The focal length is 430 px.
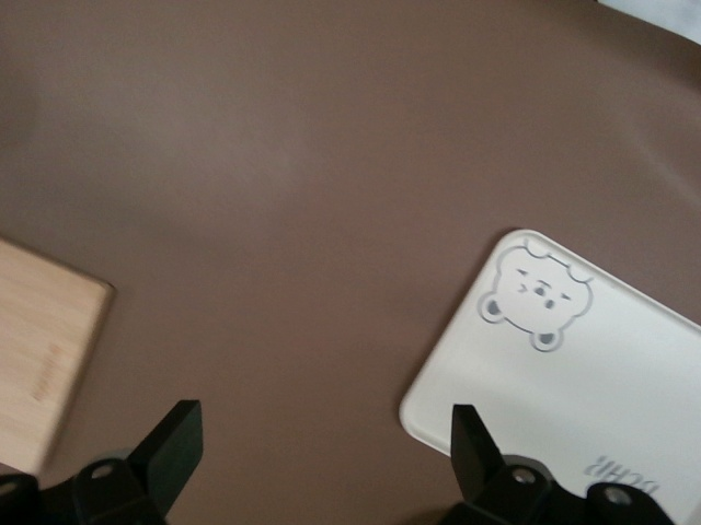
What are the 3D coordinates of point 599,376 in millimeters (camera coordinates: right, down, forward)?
(277, 124, 475)

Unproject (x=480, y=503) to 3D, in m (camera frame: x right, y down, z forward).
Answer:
(0.029, 0.054, 0.097)

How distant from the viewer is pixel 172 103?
1.482ft

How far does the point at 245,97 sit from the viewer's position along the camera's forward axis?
17.75 inches

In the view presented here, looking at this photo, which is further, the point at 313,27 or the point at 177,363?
the point at 177,363

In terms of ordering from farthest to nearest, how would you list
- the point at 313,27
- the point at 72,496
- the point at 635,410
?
the point at 635,410 → the point at 313,27 → the point at 72,496

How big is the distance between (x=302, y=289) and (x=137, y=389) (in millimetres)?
225

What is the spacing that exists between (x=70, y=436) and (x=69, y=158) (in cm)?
31.9

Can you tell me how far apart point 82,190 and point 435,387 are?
1.466 ft

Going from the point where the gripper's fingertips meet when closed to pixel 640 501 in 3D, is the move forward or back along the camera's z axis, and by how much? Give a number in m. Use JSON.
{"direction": "back", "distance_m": 0.069}

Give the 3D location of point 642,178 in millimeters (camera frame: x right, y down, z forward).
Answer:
(314, -96, 458)

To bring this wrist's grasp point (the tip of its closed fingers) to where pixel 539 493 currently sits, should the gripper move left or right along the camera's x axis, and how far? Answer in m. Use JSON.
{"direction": "right", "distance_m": 0.055}

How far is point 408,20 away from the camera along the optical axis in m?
0.44

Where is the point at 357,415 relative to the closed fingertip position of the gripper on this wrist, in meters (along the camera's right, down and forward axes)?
(0.015, 0.108, 0.322)

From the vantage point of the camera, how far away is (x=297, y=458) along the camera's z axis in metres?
0.49

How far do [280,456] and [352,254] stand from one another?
0.25 metres

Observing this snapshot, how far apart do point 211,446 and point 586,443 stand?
0.43 m

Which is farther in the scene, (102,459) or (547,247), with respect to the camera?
(547,247)

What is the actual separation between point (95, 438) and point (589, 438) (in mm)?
570

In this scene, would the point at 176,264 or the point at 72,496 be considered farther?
the point at 176,264

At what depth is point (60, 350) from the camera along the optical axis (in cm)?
46.8

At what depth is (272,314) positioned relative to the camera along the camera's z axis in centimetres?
47.5

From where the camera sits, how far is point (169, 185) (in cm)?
46.1

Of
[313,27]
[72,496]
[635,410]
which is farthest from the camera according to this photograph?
[635,410]

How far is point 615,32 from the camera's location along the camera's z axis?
44.2 centimetres

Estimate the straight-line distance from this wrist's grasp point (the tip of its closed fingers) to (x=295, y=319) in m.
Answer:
0.32

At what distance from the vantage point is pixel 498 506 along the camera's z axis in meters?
0.10
